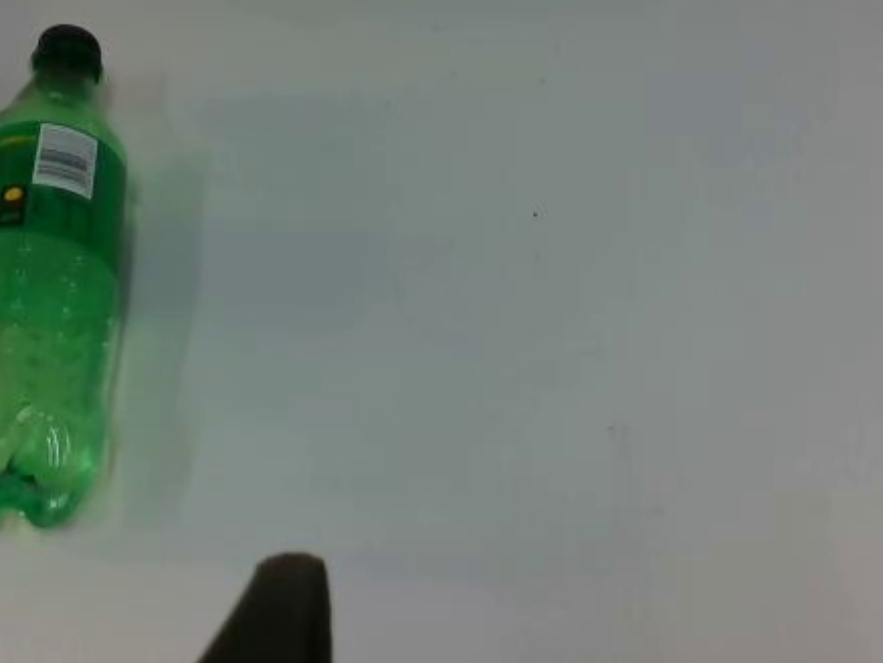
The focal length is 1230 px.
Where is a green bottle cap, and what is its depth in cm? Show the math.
Position in the image: (69, 47)
Edges: (37, 44), (99, 56)
Span in pixels = sqrt((99 - 37)^2 + (56 - 44)^2) = 63 px
Real span: about 2.7 cm
Depth = focal length * real span / span in pixels = 1230 * 2.7 / 63 = 52.7 cm
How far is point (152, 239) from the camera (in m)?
0.53
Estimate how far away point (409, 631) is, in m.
0.41
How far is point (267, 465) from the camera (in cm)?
45.8
